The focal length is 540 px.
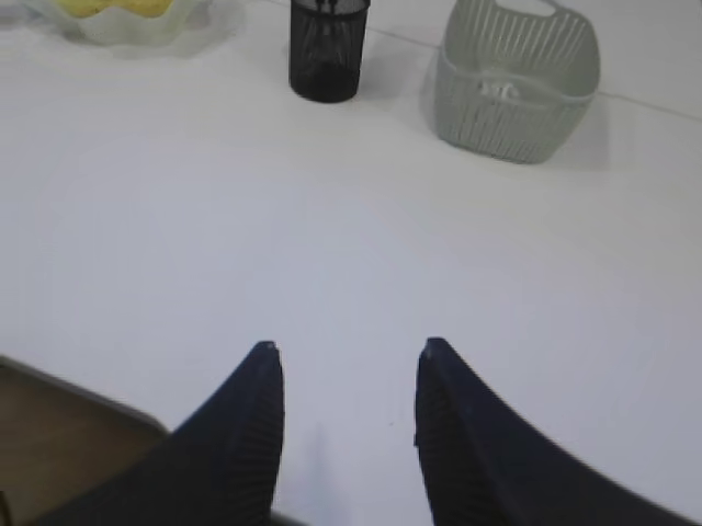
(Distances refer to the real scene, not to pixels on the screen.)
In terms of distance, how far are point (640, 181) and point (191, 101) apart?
0.473 meters

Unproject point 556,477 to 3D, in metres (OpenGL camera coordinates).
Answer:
(0.026, -0.030, -0.069)

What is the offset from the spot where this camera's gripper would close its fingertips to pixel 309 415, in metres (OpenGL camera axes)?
(-0.027, -0.088, -0.232)

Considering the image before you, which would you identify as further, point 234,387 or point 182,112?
point 182,112

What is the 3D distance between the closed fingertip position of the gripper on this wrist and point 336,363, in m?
0.266

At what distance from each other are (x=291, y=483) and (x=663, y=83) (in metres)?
0.679

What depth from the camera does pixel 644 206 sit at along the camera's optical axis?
1.749ft

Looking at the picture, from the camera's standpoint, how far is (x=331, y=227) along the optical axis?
46.6 centimetres

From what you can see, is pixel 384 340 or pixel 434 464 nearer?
pixel 434 464

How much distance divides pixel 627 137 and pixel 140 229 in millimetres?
526

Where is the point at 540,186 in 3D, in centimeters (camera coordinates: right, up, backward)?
(18.6, 5.5, -53.8)

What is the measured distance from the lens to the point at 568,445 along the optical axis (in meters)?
0.357

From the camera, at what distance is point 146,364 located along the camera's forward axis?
36.5cm

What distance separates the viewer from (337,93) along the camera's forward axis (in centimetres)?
58.9

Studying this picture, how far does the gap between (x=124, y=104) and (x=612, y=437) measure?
521mm

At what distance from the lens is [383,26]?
0.728 m

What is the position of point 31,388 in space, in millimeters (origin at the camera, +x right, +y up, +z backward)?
(-209, -95, -353)

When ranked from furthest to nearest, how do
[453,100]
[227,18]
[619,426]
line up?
[227,18]
[453,100]
[619,426]

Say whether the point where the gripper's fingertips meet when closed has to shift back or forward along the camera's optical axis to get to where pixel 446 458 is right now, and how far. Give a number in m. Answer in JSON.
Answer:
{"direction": "back", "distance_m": 0.029}

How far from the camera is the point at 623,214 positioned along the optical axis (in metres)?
0.522

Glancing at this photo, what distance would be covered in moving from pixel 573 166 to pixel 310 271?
0.314m

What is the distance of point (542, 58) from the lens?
65.4cm

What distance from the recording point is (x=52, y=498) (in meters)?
0.310

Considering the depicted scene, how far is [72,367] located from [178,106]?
0.975 ft

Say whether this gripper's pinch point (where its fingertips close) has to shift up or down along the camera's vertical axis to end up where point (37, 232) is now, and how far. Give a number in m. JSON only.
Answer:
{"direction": "up", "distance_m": 0.033}

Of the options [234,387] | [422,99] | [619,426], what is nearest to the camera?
[234,387]

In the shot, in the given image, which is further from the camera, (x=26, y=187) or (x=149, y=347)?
(x=26, y=187)
